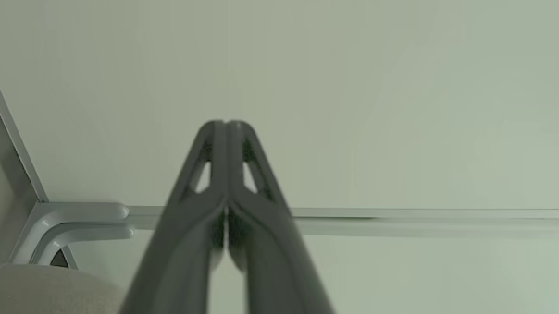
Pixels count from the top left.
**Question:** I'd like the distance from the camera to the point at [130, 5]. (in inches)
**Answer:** It's about 22.9in away.

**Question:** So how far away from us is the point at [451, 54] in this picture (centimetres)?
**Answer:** Approximately 64.6cm.

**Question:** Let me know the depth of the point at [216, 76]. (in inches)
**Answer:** Approximately 26.3in.

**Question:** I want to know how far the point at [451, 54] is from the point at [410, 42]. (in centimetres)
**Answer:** 6.0cm

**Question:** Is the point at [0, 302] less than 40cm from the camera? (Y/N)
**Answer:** N

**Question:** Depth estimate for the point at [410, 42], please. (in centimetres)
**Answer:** Estimated at 63.3cm.

